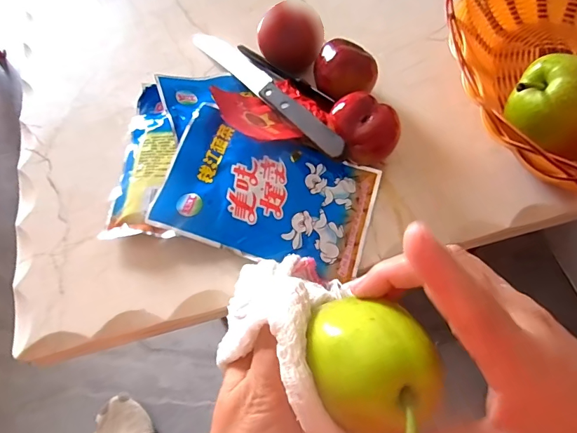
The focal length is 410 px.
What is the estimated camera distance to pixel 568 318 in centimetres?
74.1

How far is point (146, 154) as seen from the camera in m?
0.317

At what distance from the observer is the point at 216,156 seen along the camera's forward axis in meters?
0.283

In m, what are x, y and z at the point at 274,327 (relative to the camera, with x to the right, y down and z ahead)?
(-0.006, 0.052, 0.190)

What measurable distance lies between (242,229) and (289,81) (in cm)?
14.1

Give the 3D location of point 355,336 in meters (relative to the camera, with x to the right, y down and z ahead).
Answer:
(0.030, 0.053, 0.178)

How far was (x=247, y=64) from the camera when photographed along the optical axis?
0.347 metres

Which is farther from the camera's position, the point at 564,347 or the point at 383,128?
the point at 383,128

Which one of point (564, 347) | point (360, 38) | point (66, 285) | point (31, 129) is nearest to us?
point (564, 347)

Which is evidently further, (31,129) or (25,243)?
(31,129)

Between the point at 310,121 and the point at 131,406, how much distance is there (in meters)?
0.570

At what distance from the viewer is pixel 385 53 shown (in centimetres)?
38.5

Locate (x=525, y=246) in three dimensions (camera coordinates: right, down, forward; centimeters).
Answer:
(45.3, 5.8, 75.7)

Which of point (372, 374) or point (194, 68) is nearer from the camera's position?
point (372, 374)

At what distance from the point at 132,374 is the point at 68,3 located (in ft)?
1.805

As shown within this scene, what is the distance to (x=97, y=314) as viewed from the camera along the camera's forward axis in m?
0.271

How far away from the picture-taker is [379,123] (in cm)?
28.7

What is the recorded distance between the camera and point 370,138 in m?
0.287

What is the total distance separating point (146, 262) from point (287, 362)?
5.70 inches

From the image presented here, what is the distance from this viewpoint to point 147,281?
280 mm

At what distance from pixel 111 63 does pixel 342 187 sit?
0.803 ft

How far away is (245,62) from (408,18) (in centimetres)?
17.6

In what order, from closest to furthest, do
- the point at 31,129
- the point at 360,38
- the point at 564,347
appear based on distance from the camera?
the point at 564,347 → the point at 31,129 → the point at 360,38
